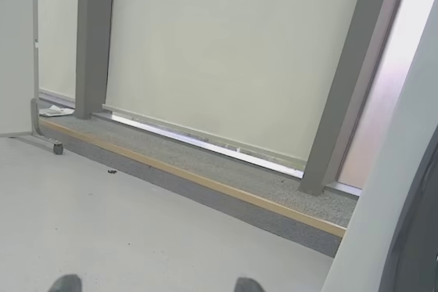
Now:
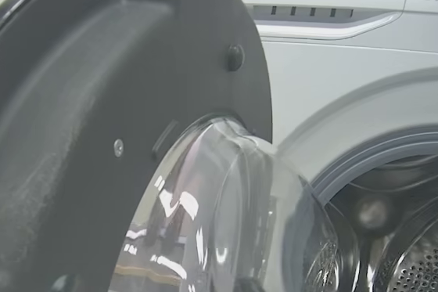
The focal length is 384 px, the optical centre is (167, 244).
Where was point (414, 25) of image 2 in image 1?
out of view
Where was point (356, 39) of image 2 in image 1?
out of view
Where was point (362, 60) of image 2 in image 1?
out of view
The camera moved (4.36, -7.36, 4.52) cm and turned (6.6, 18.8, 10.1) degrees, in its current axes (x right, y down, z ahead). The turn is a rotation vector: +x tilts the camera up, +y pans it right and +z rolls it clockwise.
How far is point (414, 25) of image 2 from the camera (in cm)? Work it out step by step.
In image 1: out of view, so can't triangulate
Depth by eye ~ 38.3 cm
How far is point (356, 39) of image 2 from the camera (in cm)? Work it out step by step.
In image 1: out of view, so can't triangulate
Depth by eye ~ 40.2 cm
